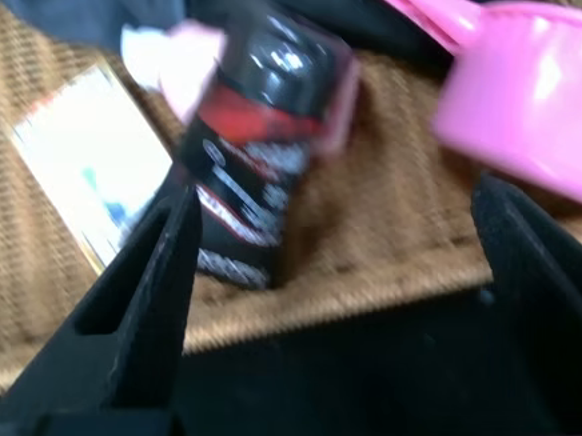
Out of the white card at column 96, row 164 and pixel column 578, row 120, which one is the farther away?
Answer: white card at column 96, row 164
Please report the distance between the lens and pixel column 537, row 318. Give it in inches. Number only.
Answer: 3.5
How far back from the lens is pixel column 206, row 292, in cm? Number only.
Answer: 22.2
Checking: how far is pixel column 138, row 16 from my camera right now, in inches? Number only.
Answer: 8.6
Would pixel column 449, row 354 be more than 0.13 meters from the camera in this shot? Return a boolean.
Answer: True
